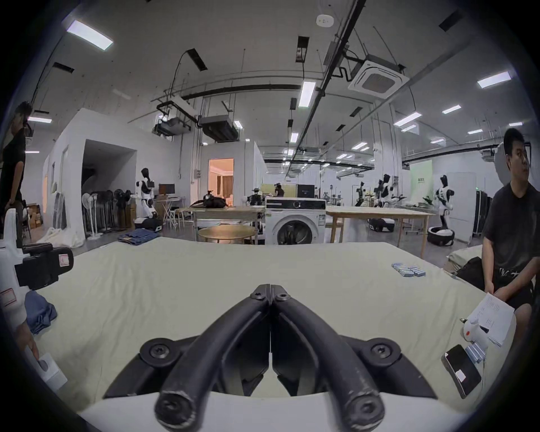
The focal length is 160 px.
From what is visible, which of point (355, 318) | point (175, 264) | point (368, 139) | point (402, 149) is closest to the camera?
point (355, 318)

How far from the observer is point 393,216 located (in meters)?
1.452

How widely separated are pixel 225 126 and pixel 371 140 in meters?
6.645

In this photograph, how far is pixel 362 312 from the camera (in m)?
0.350

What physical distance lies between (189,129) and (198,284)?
21.475ft

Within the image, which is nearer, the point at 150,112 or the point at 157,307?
the point at 157,307

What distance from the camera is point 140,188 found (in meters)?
2.879

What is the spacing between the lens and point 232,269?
2.125 ft

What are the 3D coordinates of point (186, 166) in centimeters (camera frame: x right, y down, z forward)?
(-332.2, -195.1, 559.0)

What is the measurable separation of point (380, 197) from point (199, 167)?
6.701 meters

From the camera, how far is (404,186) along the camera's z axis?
4857mm

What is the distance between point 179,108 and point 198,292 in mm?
5345

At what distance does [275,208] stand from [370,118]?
23.745ft

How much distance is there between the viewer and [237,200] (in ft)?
21.272

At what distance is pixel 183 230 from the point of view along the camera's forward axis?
12.189 feet

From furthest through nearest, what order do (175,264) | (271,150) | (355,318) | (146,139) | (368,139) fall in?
(271,150)
(368,139)
(146,139)
(175,264)
(355,318)

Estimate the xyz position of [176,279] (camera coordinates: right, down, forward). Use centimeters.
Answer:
(-35.2, 24.0, 50.5)

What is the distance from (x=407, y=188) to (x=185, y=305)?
7356 mm

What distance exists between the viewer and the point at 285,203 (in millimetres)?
1486

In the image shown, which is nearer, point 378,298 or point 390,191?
point 378,298

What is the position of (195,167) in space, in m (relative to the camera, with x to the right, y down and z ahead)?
(-3.038, -2.010, 5.923)

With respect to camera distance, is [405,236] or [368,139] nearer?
[405,236]

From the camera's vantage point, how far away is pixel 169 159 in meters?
5.137
